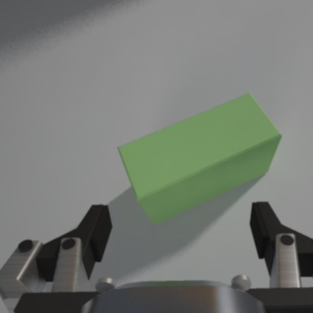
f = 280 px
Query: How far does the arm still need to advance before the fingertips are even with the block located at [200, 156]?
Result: The block located at [200, 156] is 60 millimeters ahead.
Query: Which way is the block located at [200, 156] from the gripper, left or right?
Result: Right, judging by the image.
